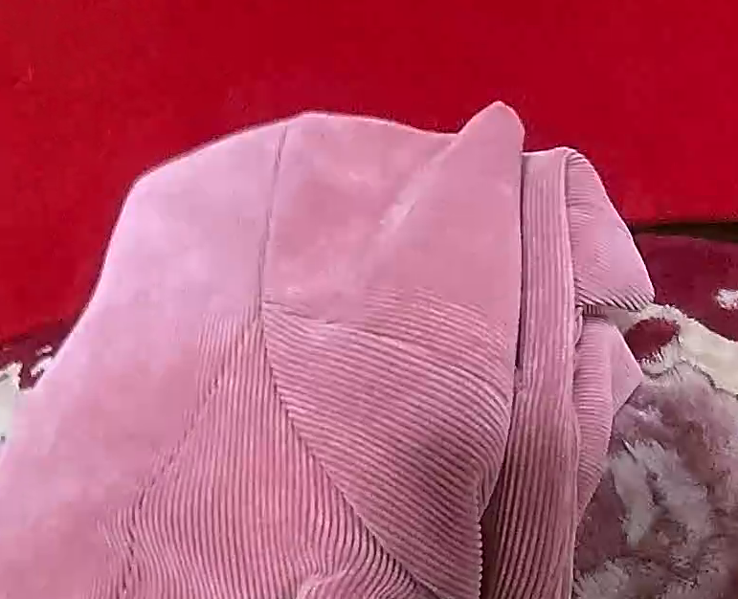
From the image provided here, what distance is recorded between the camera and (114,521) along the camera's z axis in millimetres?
130

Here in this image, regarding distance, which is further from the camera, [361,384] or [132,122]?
[132,122]

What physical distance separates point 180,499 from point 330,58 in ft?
1.016

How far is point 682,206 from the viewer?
0.938 feet

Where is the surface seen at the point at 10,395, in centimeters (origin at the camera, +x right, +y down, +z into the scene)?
(-24.6, 5.1, 34.7)

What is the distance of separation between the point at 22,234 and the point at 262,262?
15.79 inches

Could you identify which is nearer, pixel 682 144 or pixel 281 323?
pixel 281 323

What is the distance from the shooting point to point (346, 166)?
7.88 inches

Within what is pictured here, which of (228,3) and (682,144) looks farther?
(228,3)

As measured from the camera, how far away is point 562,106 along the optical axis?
0.307 m

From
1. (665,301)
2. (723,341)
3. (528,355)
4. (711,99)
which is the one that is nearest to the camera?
(528,355)

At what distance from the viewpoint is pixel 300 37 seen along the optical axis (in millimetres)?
367

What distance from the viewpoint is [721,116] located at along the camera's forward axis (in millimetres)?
272

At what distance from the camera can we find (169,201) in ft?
0.744

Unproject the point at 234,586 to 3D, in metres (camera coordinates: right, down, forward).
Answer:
(-0.029, 0.060, 0.113)

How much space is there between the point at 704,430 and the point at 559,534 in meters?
0.099

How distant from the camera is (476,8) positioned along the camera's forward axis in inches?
12.69

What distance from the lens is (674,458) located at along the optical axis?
0.576 ft

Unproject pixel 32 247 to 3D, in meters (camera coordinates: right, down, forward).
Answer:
(-0.292, -0.064, 0.461)

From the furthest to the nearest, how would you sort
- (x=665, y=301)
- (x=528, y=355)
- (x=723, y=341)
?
(x=665, y=301) → (x=723, y=341) → (x=528, y=355)

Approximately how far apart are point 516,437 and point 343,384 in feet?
0.138

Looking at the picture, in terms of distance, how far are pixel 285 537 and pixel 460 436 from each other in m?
0.044

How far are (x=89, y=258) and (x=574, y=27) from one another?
0.383m
